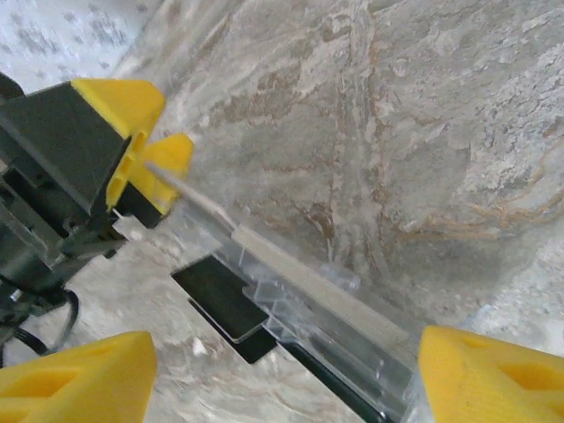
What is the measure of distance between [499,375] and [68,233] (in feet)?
0.546

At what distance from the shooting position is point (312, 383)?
27.0 cm

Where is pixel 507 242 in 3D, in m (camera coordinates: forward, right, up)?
(0.190, 0.121, -0.017)

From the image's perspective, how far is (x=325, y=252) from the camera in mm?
267

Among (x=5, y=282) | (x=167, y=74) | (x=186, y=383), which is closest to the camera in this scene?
(x=5, y=282)

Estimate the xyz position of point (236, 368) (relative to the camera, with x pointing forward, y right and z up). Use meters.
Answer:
(0.326, -0.041, -0.145)

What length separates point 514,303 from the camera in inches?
7.33

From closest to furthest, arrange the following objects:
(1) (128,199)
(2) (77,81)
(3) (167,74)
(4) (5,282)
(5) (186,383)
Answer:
(2) (77,81), (4) (5,282), (1) (128,199), (5) (186,383), (3) (167,74)

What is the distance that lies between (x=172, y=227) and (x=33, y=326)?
560 mm

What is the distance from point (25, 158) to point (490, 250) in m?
0.236

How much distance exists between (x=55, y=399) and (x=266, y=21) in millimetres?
330

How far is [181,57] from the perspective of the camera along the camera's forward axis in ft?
1.342

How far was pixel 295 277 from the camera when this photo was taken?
0.137 meters

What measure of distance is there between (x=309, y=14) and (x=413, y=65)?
0.354ft

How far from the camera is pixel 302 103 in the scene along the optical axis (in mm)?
288

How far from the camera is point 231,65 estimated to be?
13.75 inches

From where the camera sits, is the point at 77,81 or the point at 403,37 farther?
the point at 403,37

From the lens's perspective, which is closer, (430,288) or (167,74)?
(430,288)

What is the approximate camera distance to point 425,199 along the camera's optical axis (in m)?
0.220

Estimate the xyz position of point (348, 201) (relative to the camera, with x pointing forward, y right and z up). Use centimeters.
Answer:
(25.6, 4.8, 0.7)

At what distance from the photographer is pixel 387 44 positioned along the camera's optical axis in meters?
0.241

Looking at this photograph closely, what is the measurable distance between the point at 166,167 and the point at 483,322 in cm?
23.6

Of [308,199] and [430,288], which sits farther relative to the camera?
[308,199]
